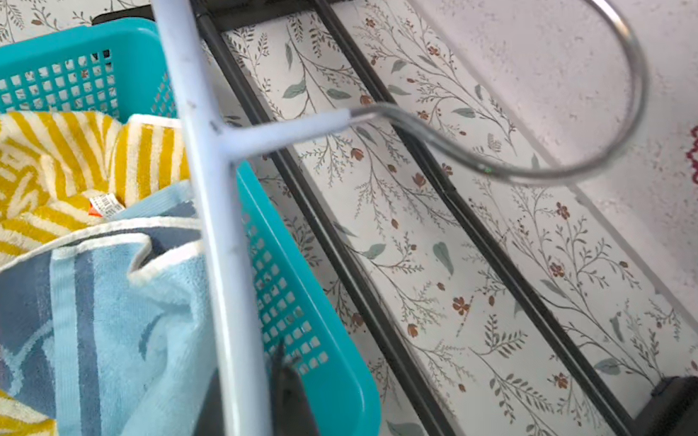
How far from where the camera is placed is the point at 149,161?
313 millimetres

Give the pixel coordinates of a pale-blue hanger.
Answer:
(214, 227)

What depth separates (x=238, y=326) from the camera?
0.284ft

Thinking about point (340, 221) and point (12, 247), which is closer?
point (12, 247)

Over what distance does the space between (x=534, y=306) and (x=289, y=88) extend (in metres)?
0.324

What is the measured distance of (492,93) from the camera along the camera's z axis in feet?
2.194

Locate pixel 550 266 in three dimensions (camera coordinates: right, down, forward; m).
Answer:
(0.210, 0.042, 0.582)

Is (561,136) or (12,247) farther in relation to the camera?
(561,136)

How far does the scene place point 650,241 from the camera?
2.141 feet

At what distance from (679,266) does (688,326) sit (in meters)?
0.065

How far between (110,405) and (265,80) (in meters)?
0.352

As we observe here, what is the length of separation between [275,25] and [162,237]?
1.220 ft

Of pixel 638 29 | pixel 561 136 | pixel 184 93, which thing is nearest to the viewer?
pixel 184 93

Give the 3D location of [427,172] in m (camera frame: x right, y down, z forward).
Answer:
(0.080, -0.050, 0.541)

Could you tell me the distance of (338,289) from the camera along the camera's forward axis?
0.472 metres

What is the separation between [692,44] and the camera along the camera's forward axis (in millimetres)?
528

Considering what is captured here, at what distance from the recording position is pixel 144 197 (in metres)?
0.312

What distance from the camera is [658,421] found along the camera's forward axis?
20.81 inches
